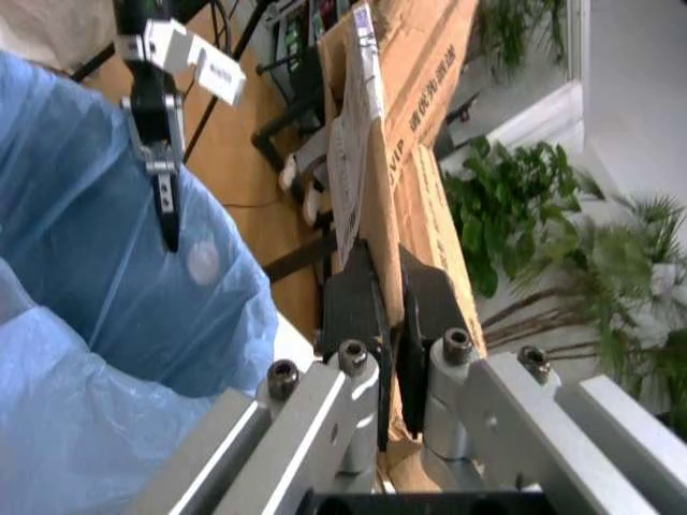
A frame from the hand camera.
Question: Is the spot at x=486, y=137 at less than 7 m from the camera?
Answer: yes

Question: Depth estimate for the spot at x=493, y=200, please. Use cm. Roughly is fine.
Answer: around 256 cm

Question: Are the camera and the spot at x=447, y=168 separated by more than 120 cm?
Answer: yes

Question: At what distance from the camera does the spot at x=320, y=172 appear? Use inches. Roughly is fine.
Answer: around 85 in

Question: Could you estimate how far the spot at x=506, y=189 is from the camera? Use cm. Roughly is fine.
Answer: around 254 cm

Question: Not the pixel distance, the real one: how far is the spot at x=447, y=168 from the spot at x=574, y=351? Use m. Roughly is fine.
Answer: around 1.34 m

